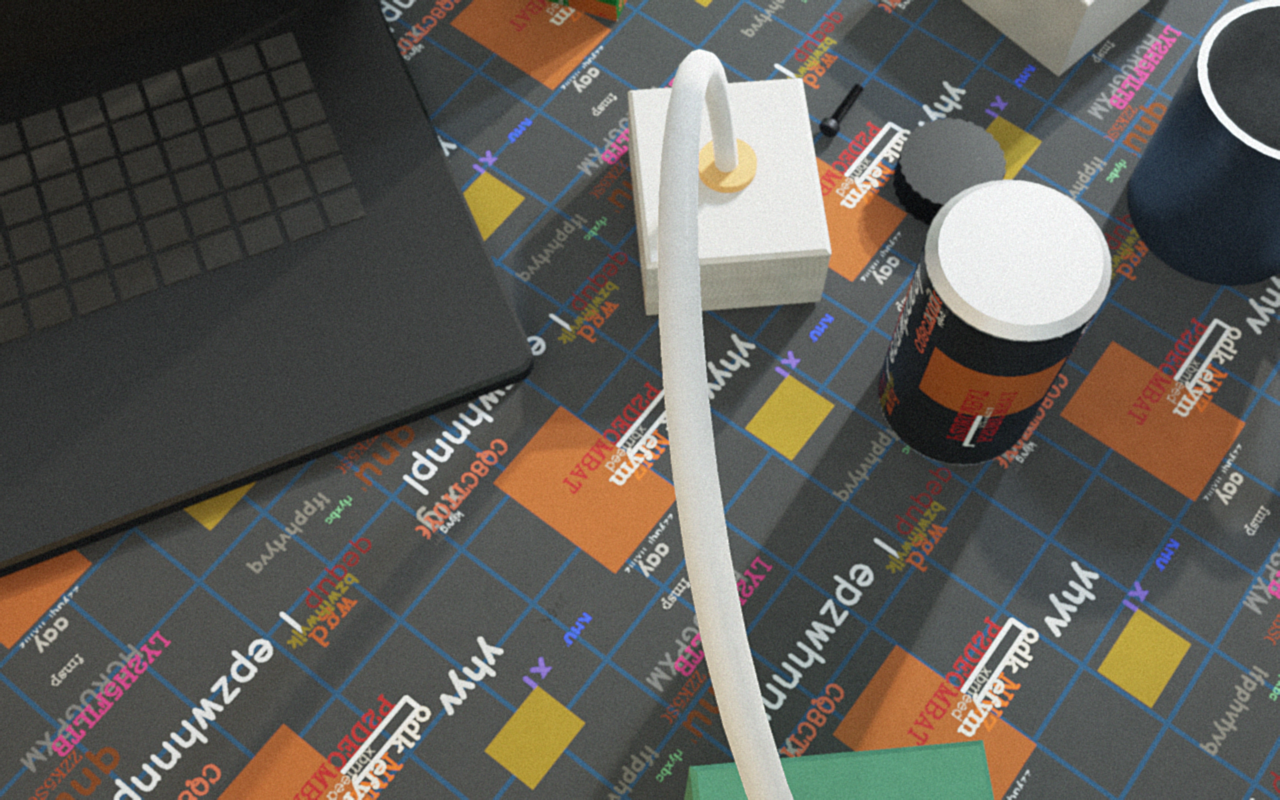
What's the z-distance of the spot at (954, 775) from the camera? -> 45 centimetres
What's the straight distance from the bolt near (832, 122) over to the spot at (128, 273)? -> 32 centimetres
Find the distance between the spot at (954, 775) and the can near (991, 319). -> 16 centimetres
Tell me the distance between the camera and the cap near (944, 165). -> 66 centimetres
Estimate how far from the lens the can near (991, 319) is. -> 51 centimetres
Which one is closer up, the bolt near (832, 122) or the spot at (1015, 198)? -> the spot at (1015, 198)
Looking at this photo, what's the depth of the spot at (198, 461)? -> 60 centimetres
